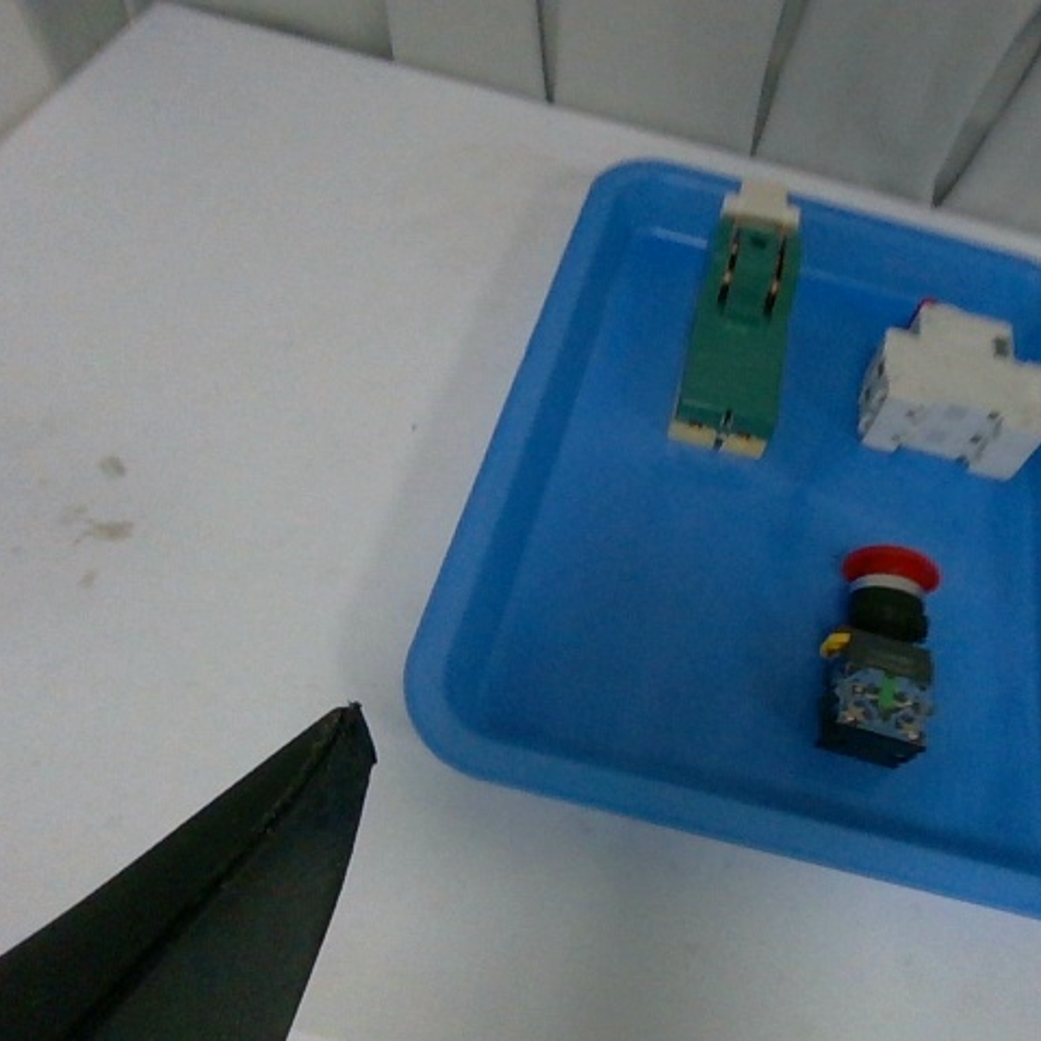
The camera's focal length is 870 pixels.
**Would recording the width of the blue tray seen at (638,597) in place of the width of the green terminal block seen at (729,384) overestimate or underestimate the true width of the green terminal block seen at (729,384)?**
Overestimate.

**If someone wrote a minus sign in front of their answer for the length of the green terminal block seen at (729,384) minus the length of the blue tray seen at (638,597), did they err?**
No.

